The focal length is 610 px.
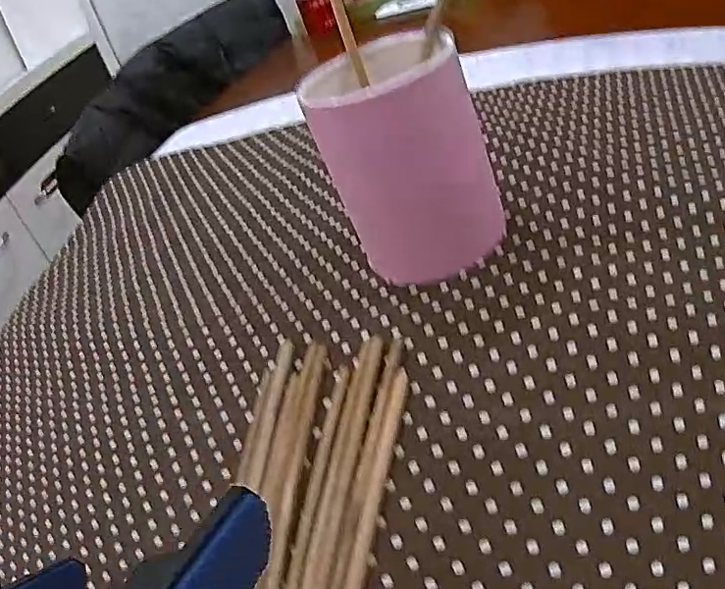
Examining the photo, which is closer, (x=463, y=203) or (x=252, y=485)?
(x=252, y=485)

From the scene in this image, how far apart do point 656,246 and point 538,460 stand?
0.129 m

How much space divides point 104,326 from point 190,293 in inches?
3.14

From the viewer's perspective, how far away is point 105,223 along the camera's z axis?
586mm

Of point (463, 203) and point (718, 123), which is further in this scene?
point (718, 123)

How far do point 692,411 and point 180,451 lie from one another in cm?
24.2

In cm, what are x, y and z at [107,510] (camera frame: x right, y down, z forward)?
(-14.0, 10.8, 28.5)

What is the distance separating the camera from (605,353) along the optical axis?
235mm

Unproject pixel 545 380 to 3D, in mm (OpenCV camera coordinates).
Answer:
(75, 35, 239)

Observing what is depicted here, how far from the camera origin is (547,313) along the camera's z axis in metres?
0.265

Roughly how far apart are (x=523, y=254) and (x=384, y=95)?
11.1 cm

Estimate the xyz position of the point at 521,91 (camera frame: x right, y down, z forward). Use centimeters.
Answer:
(12.0, -16.2, 44.9)

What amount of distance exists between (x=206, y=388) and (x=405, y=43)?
0.692 feet

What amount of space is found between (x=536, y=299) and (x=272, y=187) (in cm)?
26.7

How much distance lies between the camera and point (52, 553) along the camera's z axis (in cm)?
27.9

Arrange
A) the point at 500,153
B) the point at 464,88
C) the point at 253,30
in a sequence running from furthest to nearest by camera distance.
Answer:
the point at 253,30 → the point at 500,153 → the point at 464,88

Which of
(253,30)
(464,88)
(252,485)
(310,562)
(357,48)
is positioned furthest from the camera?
(253,30)

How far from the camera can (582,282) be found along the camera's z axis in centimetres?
27.1

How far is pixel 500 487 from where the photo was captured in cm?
21.1

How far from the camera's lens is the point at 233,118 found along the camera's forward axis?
2.134 ft

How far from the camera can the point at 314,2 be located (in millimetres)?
780

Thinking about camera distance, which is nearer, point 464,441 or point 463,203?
point 464,441

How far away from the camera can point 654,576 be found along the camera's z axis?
16.1cm
